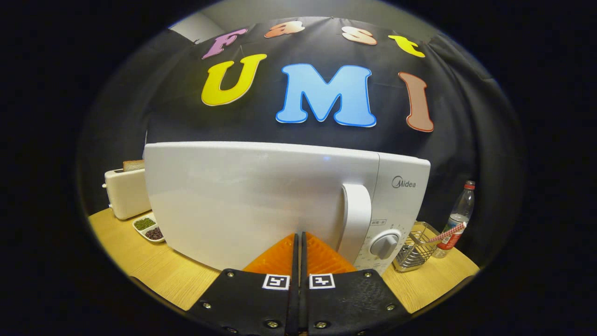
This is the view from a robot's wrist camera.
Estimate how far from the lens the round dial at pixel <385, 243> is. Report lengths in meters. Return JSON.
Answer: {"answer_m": 0.124}
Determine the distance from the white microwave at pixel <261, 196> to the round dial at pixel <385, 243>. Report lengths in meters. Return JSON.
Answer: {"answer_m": 0.134}
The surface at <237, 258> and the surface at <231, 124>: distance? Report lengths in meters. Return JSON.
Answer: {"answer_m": 0.508}
